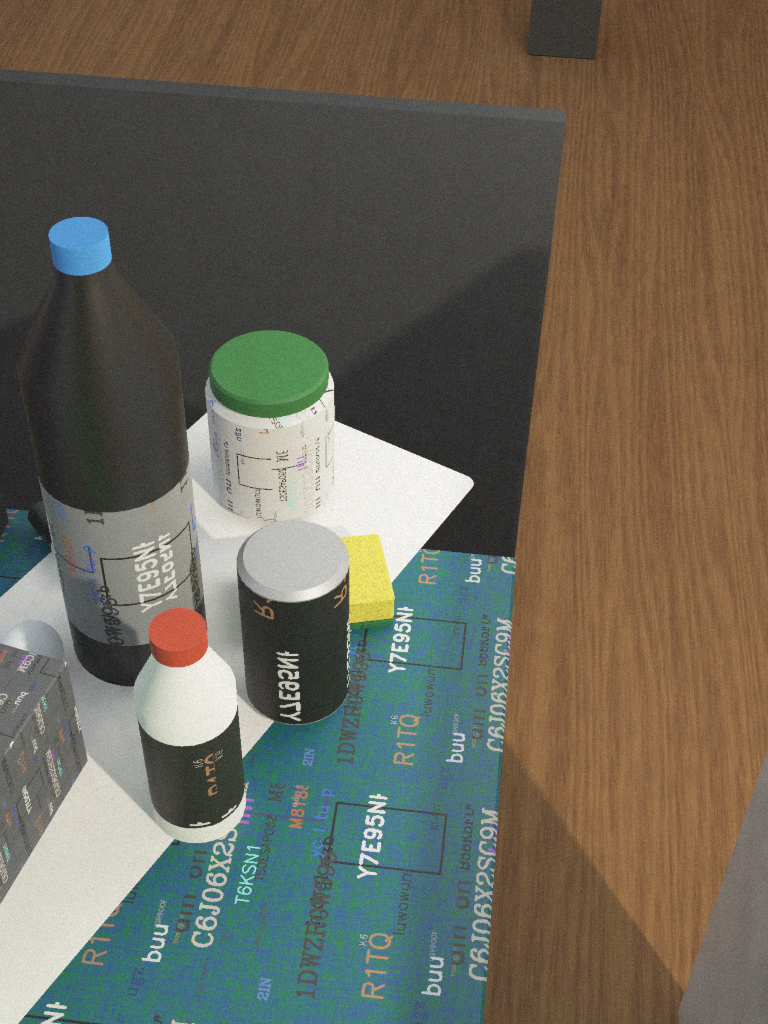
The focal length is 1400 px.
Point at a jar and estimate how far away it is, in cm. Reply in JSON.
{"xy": [271, 425], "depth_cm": 94.3}
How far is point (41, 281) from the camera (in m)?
1.304
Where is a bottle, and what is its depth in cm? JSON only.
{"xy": [190, 731], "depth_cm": 74.4}
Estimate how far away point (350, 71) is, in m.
2.885
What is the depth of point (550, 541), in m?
1.908
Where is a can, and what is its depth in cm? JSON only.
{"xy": [295, 620], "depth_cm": 80.7}
